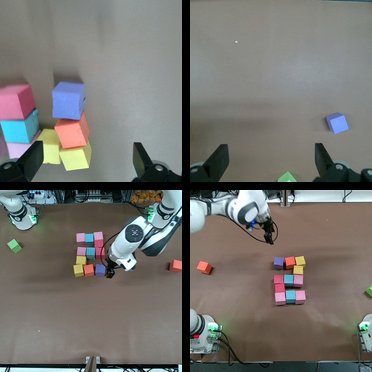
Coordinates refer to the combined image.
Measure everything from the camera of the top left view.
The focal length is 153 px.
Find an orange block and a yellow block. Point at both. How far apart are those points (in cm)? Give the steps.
Orange block: at (72, 132), depth ≈ 33.2 cm
Yellow block: at (75, 155), depth ≈ 34.9 cm
Offset across the image ≈ 5.9 cm
Depth offset = 34.9 - 33.2 = 1.7 cm
Straight-line distance = √(offset across the image² + depth offset²) = √(5.9² + 1.7²) = 6.1 cm
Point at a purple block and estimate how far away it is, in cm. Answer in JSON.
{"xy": [69, 101], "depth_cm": 30.9}
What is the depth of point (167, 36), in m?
0.311
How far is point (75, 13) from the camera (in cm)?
30.7
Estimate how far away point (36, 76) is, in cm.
36.2
